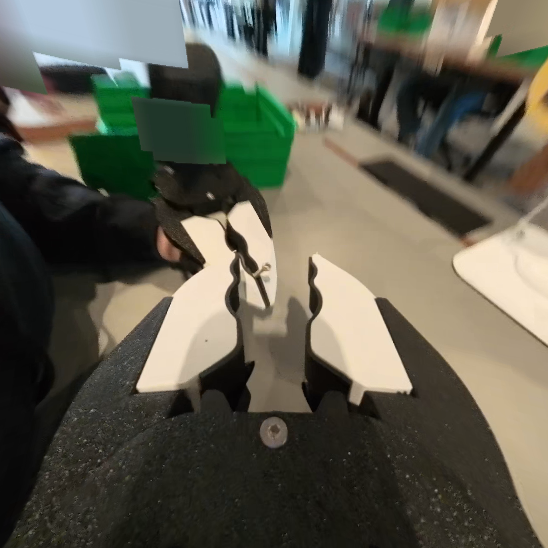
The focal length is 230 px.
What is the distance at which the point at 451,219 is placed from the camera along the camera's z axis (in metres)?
0.39

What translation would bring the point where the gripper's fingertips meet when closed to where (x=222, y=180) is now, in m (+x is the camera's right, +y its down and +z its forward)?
(-0.046, -0.073, 0.062)

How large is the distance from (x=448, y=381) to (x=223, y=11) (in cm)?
531.4

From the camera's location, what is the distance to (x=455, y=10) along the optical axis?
4.186 feet

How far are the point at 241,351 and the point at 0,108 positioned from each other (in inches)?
45.46

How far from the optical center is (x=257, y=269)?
17.9 centimetres

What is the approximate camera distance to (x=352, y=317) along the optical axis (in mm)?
82

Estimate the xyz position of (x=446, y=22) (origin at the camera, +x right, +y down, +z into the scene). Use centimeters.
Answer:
(99.8, -145.1, 132.9)

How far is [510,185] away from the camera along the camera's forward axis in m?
1.85

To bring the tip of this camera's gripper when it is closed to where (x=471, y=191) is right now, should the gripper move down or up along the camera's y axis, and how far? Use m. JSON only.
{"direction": "up", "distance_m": 0.154}

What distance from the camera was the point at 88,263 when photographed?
0.881 ft

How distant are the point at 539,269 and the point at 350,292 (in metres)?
0.40

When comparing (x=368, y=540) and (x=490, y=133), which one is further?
(x=490, y=133)

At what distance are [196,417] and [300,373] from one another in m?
0.18

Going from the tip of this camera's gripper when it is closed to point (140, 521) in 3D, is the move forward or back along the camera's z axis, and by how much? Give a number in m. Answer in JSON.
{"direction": "back", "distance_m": 0.105}

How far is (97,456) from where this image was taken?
1.89 inches

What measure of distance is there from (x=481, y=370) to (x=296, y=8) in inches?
215.67

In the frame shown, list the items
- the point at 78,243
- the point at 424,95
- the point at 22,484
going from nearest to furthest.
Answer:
the point at 22,484, the point at 78,243, the point at 424,95

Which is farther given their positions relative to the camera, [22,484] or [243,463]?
[22,484]

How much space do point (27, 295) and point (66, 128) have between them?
18.12 inches

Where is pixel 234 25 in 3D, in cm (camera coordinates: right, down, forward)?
(-58.6, -370.8, 343.5)

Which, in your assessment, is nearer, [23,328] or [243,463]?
[243,463]

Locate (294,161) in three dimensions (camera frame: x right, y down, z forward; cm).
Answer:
(4.3, -23.5, 48.2)

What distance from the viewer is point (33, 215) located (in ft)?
0.76

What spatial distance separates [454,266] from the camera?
0.32 metres

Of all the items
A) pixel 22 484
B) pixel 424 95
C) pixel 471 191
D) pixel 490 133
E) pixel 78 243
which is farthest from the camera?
pixel 490 133

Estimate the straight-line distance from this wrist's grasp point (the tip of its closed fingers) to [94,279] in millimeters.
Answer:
236
